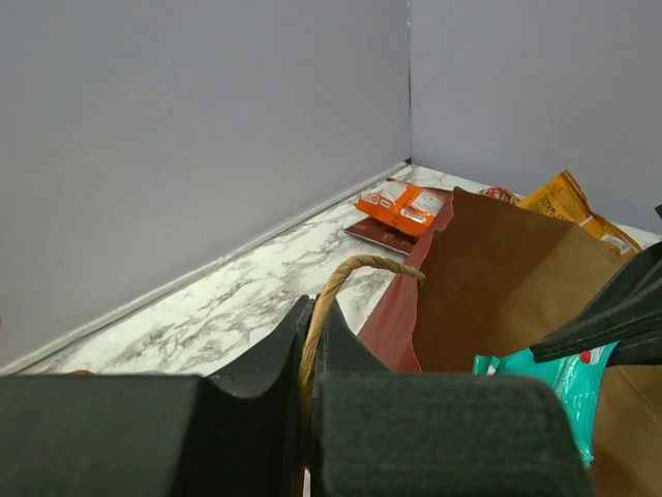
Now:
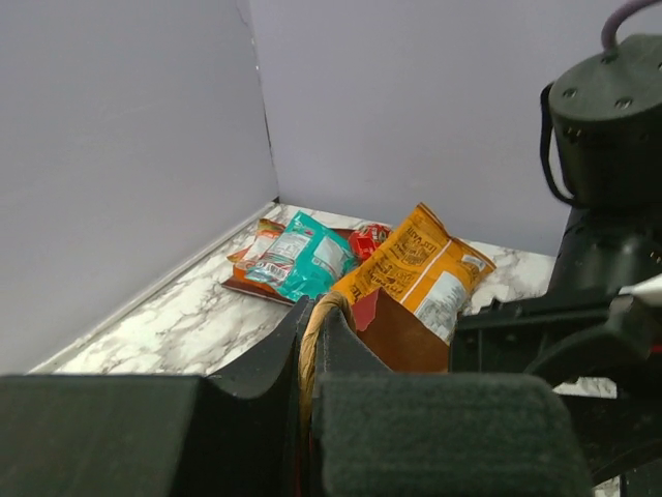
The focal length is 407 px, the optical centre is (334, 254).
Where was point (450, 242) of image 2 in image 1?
[590, 219]
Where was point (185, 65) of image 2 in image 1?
[339, 18]
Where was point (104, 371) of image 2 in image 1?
[237, 286]
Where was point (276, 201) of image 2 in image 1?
[408, 161]
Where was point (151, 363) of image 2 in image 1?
[275, 287]
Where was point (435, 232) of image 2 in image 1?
[574, 206]
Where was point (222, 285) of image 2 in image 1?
[345, 231]
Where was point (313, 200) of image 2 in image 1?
[446, 163]
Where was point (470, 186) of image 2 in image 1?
[628, 161]
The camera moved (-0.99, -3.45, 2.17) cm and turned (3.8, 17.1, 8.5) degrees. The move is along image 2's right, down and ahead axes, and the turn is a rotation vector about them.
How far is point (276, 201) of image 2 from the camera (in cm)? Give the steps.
Same point in image 1: (408, 161)
Lens distortion: small
With the camera's turn undone = (408, 161) rotated by (-3.8, -17.1, -8.5) degrees = (273, 189)
Parallax in y = 189 - 201 = -12 px
Pixels from centre = 189 - 254 = -65 px
Depth = (focal length · move down - pixels from centre · move ahead) / parallax = (407 · (-3.45) - (-65) · 2.17) / (-12) = (-1404.15 - (-141.05)) / (-12) = -1263.1 / (-12) = 105.3 cm
